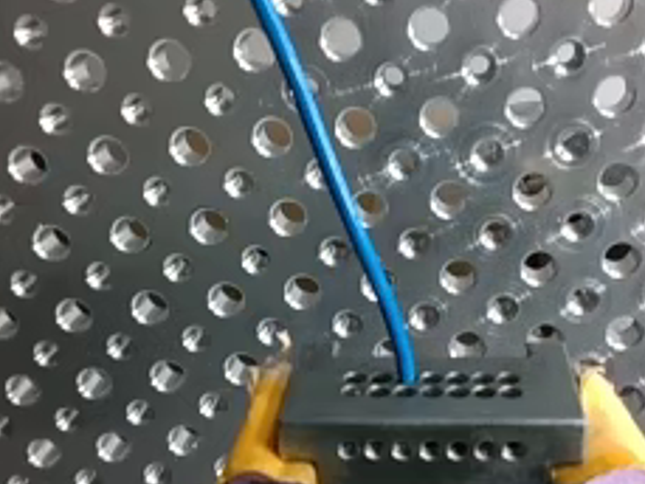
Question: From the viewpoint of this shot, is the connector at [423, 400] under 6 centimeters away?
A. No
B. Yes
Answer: A.

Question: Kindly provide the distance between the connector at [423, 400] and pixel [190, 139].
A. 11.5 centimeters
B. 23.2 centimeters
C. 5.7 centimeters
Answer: A.

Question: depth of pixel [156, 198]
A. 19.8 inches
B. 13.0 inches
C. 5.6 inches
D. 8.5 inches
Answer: D.

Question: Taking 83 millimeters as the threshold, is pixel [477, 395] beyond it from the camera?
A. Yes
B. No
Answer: A.

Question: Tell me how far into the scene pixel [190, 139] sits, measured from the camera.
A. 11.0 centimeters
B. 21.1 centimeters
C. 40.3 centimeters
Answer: B.

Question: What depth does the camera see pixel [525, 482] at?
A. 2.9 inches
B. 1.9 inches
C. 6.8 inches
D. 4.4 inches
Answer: D.

